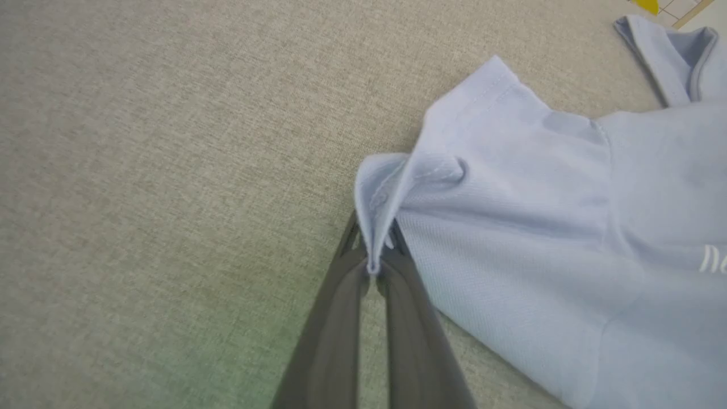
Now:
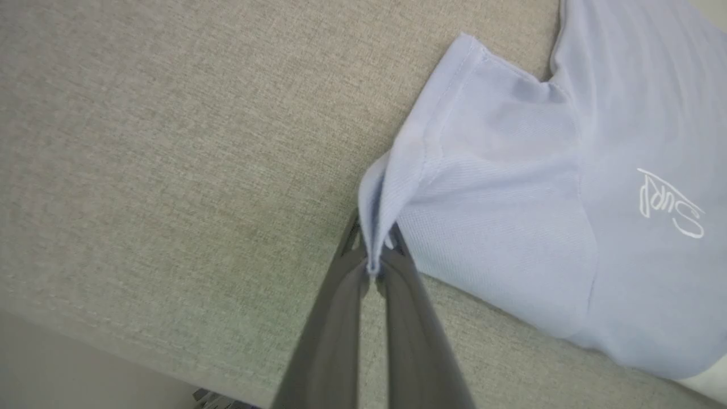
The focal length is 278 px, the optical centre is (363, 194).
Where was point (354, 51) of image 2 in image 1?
[321, 153]
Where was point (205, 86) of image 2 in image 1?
[144, 207]
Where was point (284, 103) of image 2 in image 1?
[233, 222]
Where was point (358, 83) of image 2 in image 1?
[323, 190]
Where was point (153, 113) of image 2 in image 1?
[83, 243]
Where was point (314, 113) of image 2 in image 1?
[269, 233]
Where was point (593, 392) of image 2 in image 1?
out of view
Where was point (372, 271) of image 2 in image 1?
on the gripper
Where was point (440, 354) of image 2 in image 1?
on the gripper
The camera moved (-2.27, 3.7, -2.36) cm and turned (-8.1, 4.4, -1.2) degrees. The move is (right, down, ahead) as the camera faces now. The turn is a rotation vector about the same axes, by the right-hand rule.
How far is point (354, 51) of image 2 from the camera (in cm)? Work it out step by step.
In image 1: (321, 153)
Lens distortion: small
Corrected for the turn = (321, 153) rotated by (8.1, -4.4, 1.2) degrees = (298, 110)
Parallax in y = 110 − 51 = 59 px
Pixels from centre = 110 − 194 = -84 px
Depth = (focal length × move down − pixels from centre × move ahead) / parallax = (278 × 3.7 − (-84) × (-2.36)) / 59 = (1028.6 − 198.24) / 59 = 830.36 / 59 = 14.1 cm
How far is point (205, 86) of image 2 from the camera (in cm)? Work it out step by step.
In image 1: (144, 207)
Lens distortion: small
Corrected for the turn = (144, 207) rotated by (8.1, -4.4, 1.2) degrees = (106, 162)
Parallax in x = 106 − 205 = -99 px
Pixels from centre = 106 − 363 = -257 px
Depth = (focal length × move right − pixels from centre × move ahead) / parallax = (278 × (-2.27) − (-257) × (-2.36)) / (-99) = (-631.06 − 606.52) / (-99) = -1237.58 / (-99) = 12.5 cm
